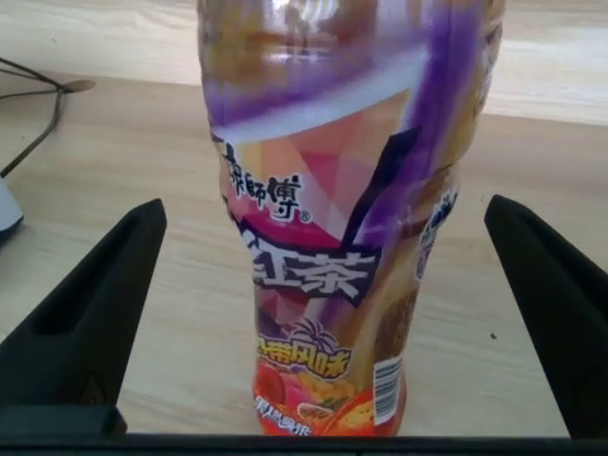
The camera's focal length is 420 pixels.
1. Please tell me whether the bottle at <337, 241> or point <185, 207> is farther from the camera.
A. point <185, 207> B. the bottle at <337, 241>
A
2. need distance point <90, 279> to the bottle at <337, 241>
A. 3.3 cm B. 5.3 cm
B
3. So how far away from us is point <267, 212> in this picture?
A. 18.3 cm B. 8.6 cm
B
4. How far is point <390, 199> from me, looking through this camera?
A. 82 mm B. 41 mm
A
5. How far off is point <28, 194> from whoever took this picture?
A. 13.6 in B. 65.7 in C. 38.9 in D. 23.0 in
A
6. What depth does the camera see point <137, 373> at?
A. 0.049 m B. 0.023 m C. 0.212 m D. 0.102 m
C
